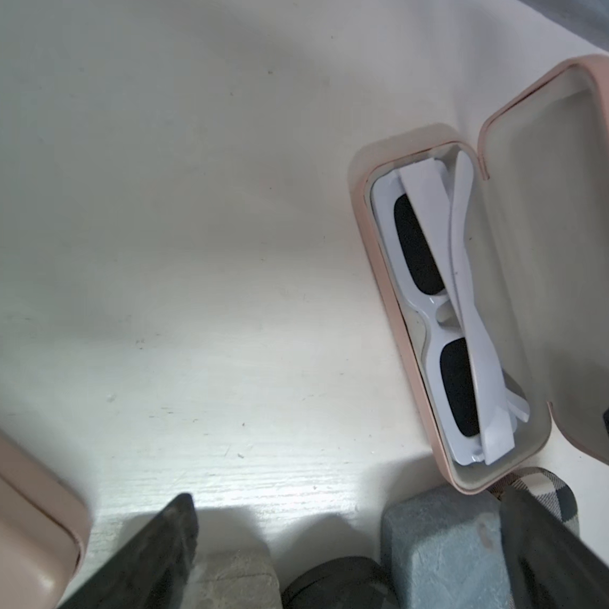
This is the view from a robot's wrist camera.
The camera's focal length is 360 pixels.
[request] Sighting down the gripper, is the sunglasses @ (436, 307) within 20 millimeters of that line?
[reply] No
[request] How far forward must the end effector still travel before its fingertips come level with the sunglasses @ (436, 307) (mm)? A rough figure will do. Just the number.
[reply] 109
